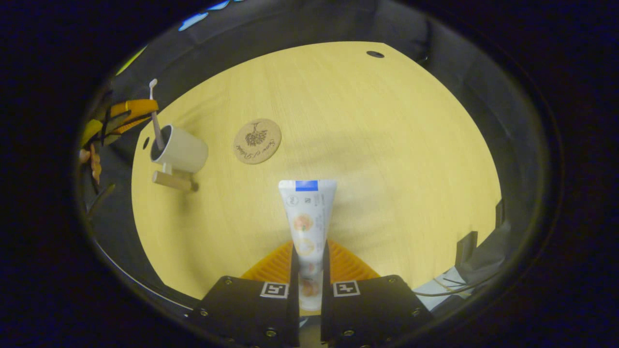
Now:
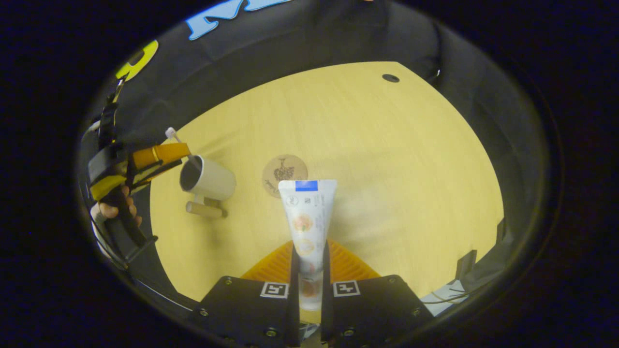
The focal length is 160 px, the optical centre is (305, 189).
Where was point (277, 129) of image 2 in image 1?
[254, 99]
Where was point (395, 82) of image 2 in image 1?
[383, 61]
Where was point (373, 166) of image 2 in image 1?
[354, 131]
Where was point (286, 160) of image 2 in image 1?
[259, 124]
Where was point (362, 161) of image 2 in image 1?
[342, 126]
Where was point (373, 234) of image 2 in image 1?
[355, 204]
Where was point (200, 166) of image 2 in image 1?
[170, 134]
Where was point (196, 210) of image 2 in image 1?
[162, 181]
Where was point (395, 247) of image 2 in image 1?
[382, 221]
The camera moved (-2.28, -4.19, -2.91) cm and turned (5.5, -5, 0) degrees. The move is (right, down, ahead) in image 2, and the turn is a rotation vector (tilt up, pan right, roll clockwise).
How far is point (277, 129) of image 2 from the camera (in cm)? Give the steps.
Match in image 1: (254, 99)
Lens distortion: too large to triangulate
Depth by eye: about 37.4 cm
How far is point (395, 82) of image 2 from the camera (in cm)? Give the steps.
Match in image 1: (383, 61)
Lens distortion: too large to triangulate
Depth by eye: about 33.1 cm
